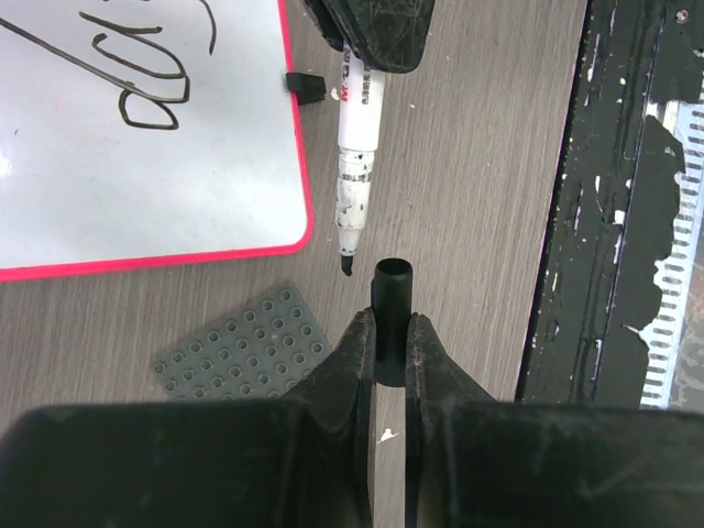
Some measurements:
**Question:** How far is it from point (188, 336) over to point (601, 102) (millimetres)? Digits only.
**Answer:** 389

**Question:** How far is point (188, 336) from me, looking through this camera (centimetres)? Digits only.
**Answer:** 39.0

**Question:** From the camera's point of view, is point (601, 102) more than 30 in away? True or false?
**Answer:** False.

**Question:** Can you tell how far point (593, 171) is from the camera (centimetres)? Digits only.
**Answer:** 38.1

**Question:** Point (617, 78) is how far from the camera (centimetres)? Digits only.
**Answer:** 37.9

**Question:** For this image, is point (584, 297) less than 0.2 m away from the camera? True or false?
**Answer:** False.

